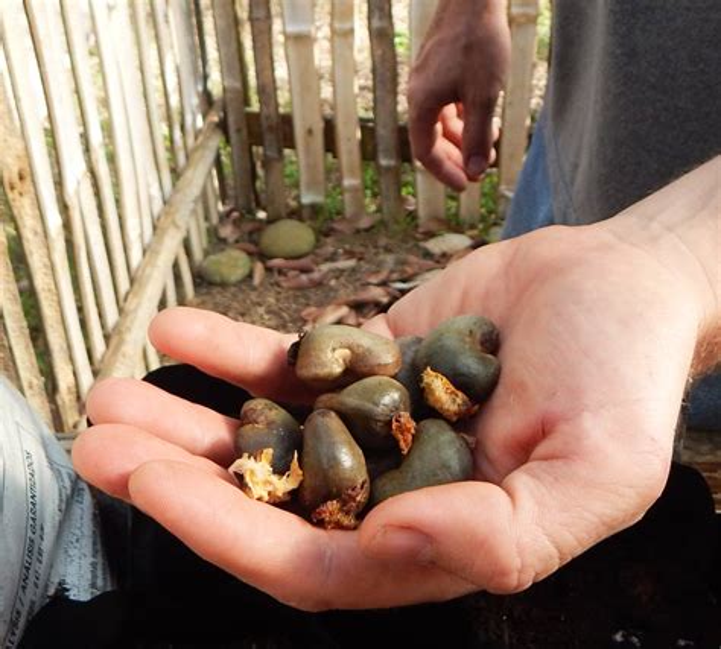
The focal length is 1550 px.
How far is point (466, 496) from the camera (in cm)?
35.9
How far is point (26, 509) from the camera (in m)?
0.421
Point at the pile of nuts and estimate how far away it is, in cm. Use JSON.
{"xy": [370, 418], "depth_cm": 43.3}
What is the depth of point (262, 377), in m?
0.471
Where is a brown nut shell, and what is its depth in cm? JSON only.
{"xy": [332, 471], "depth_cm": 41.3}
